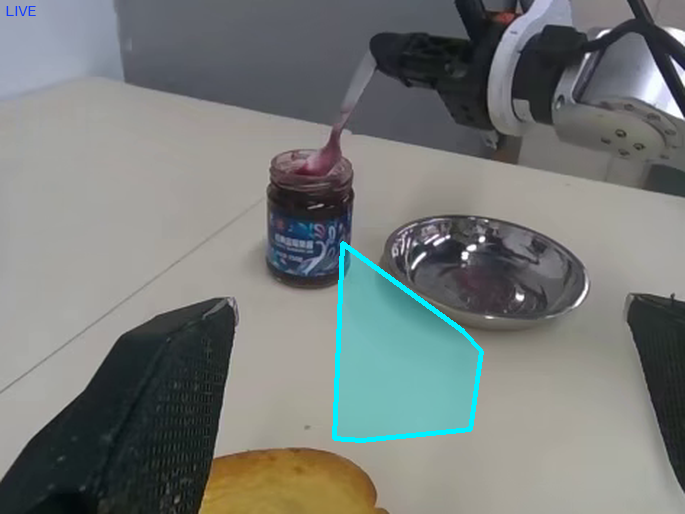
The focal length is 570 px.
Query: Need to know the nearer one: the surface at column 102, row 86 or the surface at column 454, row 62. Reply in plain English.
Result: Of the surface at column 102, row 86 and the surface at column 454, row 62, the one in front from the camera's view is the surface at column 454, row 62.
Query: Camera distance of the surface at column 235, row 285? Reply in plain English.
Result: The distance from the camera to the surface at column 235, row 285 is 0.384 metres.
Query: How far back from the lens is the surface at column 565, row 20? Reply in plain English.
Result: The surface at column 565, row 20 is at a depth of 0.319 metres.
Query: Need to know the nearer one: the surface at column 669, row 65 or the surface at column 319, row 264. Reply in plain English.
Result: Of the surface at column 669, row 65 and the surface at column 319, row 264, the lower depth value goes to the surface at column 669, row 65.
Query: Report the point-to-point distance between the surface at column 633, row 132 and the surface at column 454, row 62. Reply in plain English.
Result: A straight line from the surface at column 633, row 132 to the surface at column 454, row 62 would be 0.112 metres long.
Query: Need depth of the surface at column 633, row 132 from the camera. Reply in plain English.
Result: The surface at column 633, row 132 has a depth from the camera of 0.273 metres.
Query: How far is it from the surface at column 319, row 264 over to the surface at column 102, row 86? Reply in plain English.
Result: The surface at column 319, row 264 and the surface at column 102, row 86 sit about 0.565 metres from each other.
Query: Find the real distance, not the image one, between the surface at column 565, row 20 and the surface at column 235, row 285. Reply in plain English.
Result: The surface at column 235, row 285 lies at a distance from the surface at column 565, row 20 of about 0.260 metres.
